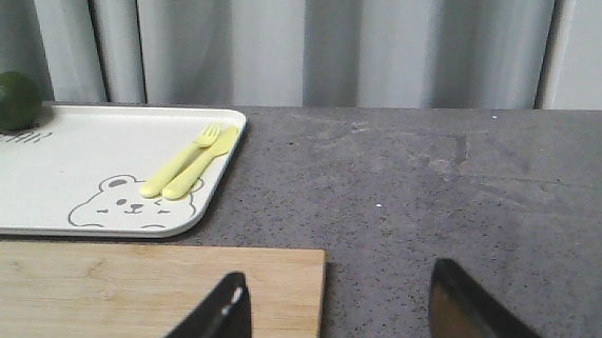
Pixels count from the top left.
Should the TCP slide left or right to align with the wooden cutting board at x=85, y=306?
Left
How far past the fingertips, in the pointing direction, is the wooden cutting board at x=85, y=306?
Approx. 20.1 centimeters
